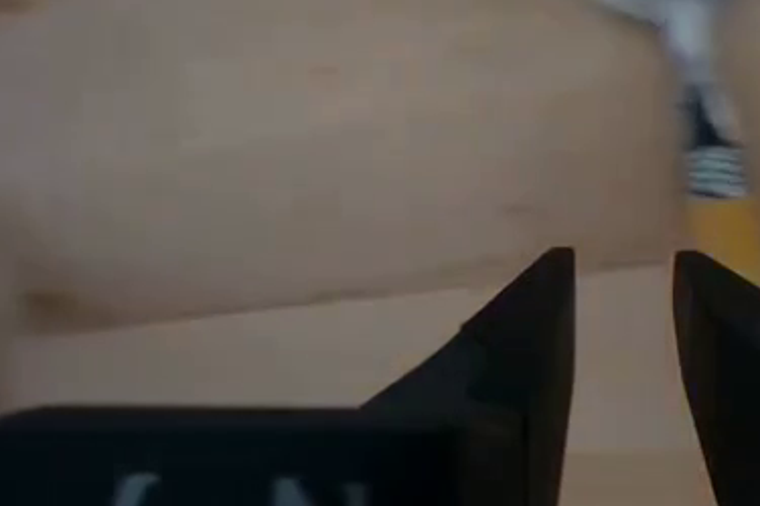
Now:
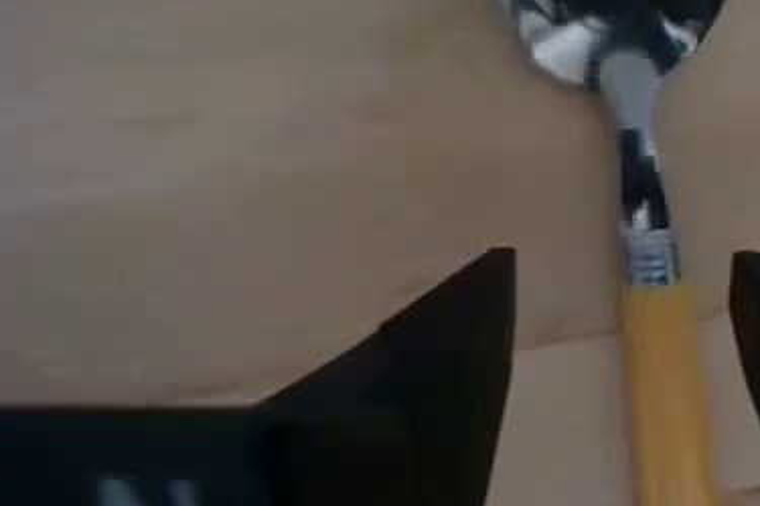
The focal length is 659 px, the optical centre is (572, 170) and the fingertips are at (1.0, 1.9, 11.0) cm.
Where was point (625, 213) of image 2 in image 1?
[687, 135]
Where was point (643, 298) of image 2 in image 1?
[709, 211]
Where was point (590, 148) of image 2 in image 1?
[655, 76]
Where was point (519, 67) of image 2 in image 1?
[594, 5]
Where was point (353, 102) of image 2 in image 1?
[464, 44]
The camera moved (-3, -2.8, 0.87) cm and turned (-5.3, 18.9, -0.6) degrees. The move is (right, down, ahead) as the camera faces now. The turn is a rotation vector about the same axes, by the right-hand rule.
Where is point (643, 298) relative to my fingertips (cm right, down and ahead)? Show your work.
Same point in image 1: (709, 211)
Lens distortion: small
Corrected for the turn = (709, 211) rotated by (5.3, -18.9, 0.6) degrees = (489, 150)
Disparity in x = 489 − 643 = -154 px
Pixels from centre = 489 − 572 = -83 px
Depth = (focal length × move right − pixels from centre × move ahead) / disparity = (659 × (-3) − (-83) × 0.87) / (-154) = (-1977 − (-72.21)) / (-154) = -1904.79 / (-154) = 12.4 cm
Right of the camera = (x − centre x) × depth / focal length = (643 − 572) × 12.4 / 659 = 1.3 cm
Down from the camera = (y − centre y) × depth / focal length = (298 − 170) × 12.4 / 659 = 2.4 cm
Offset = (right, down, depth) − fingertips = (1.3, 2.4, 12.4) − (1.0, 1.9, 11.0) = (0.3, 0.5, 1.4) cm
Between the fingers? maybe
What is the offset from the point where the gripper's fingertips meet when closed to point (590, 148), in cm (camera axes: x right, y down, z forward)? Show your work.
Same point in image 1: (655, 76)
Lens distortion: small
Corrected for the turn = (655, 76) rotated by (5.3, -18.9, 0.6) degrees = (436, 10)
Disparity in x = 436 − 590 = -154 px
Pixels from centre = 436 − 572 = -136 px
Depth = (focal length × move right − pixels from centre × move ahead) / disparity = (659 × (-3) − (-136) × 0.87) / (-154) = (-1977 − (-118.32)) / (-154) = -1858.68 / (-154) = 12.1 cm
Right of the camera = (x − centre x) × depth / focal length = (590 − 572) × 12.1 / 659 = 0.3 cm
Down from the camera = (y − centre y) × depth / focal length = (148 − 170) × 12.1 / 659 = -0.4 cm
Offset = (right, down, depth) − fingertips = (0.3, -0.4, 12.1) − (1.0, 1.9, 11.0) = (-0.7, -2.3, 1.1) cm
Between the fingers? no
